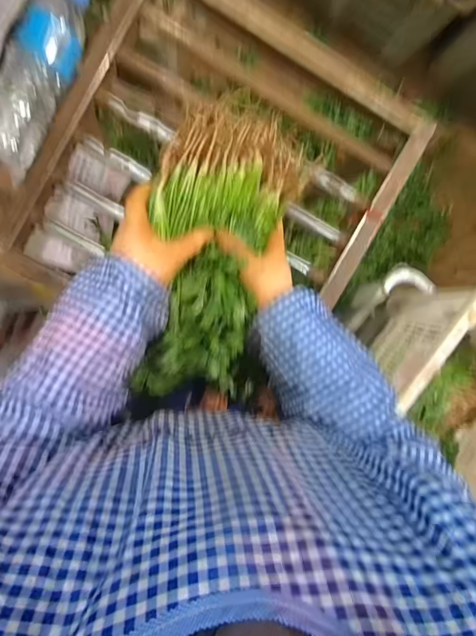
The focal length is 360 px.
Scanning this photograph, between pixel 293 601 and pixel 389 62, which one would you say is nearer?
pixel 293 601

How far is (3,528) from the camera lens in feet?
0.636

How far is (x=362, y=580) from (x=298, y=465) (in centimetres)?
9.9

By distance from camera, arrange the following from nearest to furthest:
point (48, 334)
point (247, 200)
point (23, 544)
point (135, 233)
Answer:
1. point (23, 544)
2. point (48, 334)
3. point (135, 233)
4. point (247, 200)

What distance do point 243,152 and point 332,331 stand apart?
24.9 cm

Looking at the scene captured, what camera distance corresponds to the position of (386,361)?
0.767m

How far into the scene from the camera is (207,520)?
0.638 ft

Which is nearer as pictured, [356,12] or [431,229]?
[356,12]

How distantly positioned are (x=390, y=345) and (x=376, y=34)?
1062 millimetres

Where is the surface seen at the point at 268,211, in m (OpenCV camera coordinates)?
(0.037, -0.131, 0.443)

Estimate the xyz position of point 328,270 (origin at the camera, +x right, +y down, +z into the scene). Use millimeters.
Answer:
(128, -68, 511)

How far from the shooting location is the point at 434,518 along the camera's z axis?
20.9 centimetres

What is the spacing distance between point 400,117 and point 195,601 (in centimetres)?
56.8

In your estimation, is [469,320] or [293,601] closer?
[293,601]

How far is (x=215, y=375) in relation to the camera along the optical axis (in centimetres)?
42.0

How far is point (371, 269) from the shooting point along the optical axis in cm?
123.0

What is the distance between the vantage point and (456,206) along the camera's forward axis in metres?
1.331

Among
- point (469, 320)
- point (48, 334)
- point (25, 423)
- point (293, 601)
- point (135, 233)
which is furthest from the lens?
point (469, 320)

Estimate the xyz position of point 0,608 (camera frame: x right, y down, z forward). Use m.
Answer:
(-0.107, 0.130, 0.161)

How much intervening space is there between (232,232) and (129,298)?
14.6cm

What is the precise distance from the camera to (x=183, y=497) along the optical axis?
8.60 inches

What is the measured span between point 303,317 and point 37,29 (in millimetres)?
448

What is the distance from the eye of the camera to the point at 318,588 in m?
0.166
